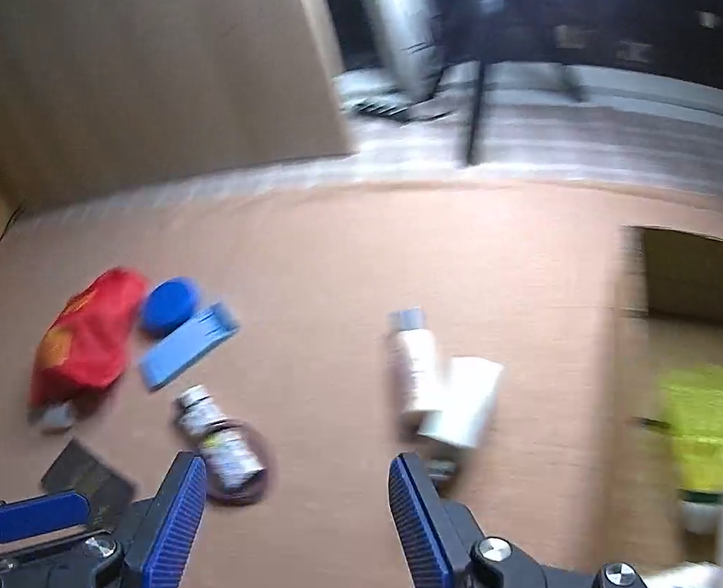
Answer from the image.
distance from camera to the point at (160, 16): 34.8 centimeters.
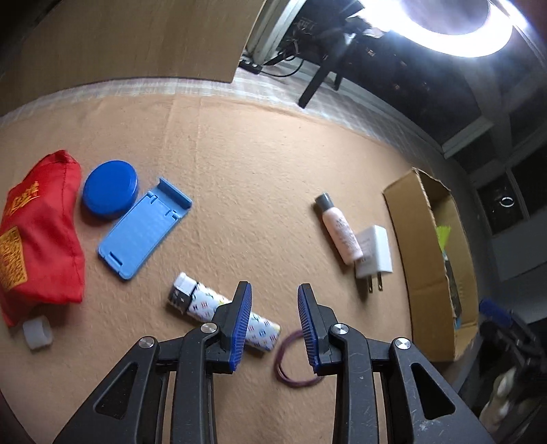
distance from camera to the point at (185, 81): 20.4 centimeters.
